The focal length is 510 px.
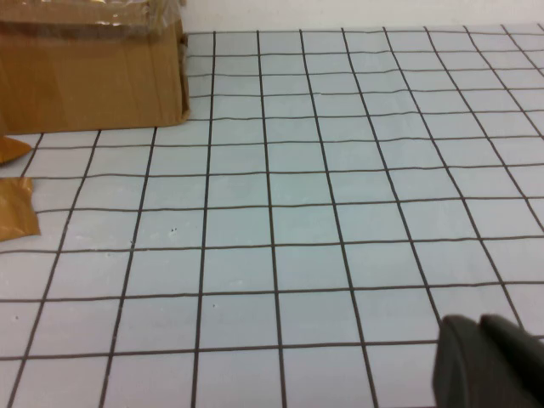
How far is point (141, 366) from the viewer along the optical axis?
29.8 centimetres

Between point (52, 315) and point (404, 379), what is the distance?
215 mm

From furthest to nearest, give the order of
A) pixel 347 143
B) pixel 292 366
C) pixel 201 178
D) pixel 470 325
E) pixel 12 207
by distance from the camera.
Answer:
pixel 347 143, pixel 201 178, pixel 12 207, pixel 292 366, pixel 470 325

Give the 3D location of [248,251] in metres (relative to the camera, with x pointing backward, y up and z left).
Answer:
(-0.364, -0.025, 0.016)

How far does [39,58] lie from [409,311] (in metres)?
0.327

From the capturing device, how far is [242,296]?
335mm

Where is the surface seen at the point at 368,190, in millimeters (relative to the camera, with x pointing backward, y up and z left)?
(-415, 20, -79)

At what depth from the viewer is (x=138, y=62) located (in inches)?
16.23

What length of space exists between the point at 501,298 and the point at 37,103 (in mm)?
382

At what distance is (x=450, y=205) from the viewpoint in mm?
405

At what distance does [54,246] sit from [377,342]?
0.226m

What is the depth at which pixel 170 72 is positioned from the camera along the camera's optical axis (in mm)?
427

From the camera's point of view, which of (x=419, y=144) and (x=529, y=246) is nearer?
(x=529, y=246)

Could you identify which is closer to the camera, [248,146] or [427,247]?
[427,247]

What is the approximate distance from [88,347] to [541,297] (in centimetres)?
28.9

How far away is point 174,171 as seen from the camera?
425 millimetres

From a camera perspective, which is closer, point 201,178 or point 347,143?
point 201,178

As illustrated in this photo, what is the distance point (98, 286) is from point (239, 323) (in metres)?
0.096

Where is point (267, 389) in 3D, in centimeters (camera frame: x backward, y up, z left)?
(-29.1, -9.8, 0.2)

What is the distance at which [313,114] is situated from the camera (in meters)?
0.494

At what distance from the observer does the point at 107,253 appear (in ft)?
1.173

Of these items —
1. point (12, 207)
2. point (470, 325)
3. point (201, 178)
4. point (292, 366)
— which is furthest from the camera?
point (201, 178)

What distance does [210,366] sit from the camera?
0.299 m
